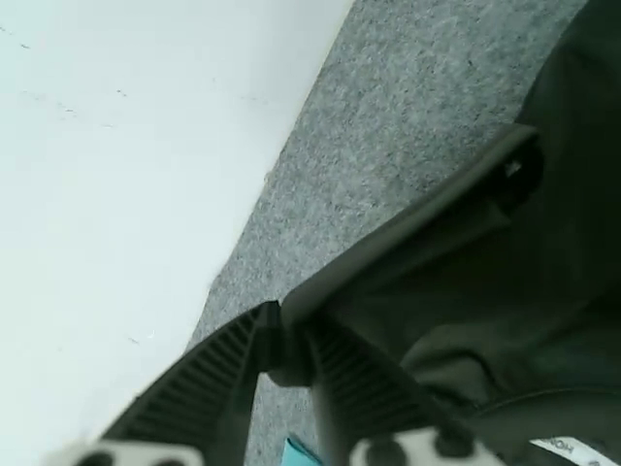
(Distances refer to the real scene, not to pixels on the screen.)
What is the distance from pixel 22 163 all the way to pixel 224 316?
7.45 inches

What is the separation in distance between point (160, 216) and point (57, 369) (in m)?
0.153

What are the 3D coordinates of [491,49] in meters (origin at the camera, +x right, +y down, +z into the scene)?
(0.102, -0.103, 0.244)

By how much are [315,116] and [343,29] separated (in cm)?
6.6

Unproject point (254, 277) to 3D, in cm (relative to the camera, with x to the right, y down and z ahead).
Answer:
(-4.4, 3.5, 35.7)

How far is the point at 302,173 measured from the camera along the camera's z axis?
334 mm

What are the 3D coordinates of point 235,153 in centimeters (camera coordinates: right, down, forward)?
(-5.7, -6.2, 33.8)

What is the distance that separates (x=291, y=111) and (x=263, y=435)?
248 mm

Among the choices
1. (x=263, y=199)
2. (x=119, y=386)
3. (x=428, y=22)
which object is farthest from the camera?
(x=119, y=386)

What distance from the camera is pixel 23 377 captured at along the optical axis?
0.339 metres

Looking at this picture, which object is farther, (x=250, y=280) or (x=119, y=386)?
(x=119, y=386)

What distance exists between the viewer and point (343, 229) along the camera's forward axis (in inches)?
11.75

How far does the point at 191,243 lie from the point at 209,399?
0.282 meters

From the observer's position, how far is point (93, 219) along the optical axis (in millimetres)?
303

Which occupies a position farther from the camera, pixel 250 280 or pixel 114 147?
pixel 250 280

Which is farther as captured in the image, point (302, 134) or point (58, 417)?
point (58, 417)

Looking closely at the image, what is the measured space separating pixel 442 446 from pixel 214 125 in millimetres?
283

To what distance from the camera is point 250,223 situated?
0.370 m

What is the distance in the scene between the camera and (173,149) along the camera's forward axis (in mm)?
308

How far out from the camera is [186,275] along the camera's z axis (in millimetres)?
374

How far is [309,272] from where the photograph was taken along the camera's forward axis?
317 mm

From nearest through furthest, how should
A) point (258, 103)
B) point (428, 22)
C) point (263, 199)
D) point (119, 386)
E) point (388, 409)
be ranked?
point (388, 409), point (428, 22), point (258, 103), point (263, 199), point (119, 386)

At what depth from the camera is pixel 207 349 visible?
0.104 metres
